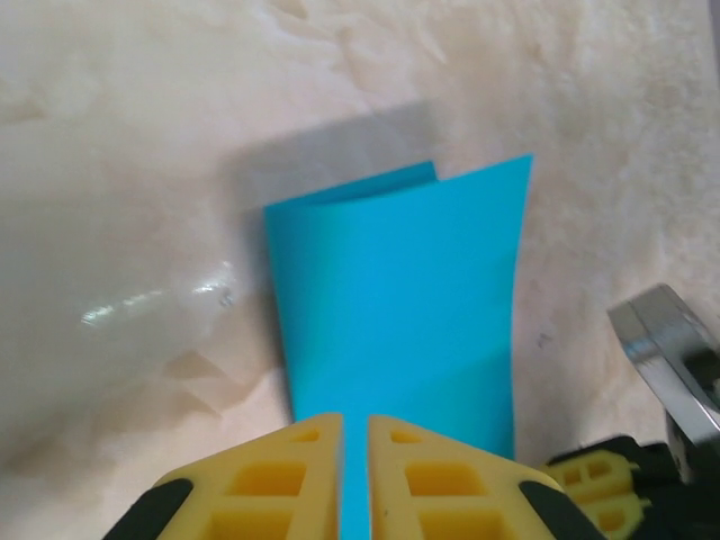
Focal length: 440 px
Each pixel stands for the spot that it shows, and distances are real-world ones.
The vector from pixel column 581, row 210 to pixel column 351, row 349 has a length of 18.6 cm.
Relative to pixel column 275, row 19, pixel column 551, row 327 is further back by 9.2 cm.
The real-world distance between pixel column 385, row 478 and pixel column 551, row 327 is approximately 19.4 cm.
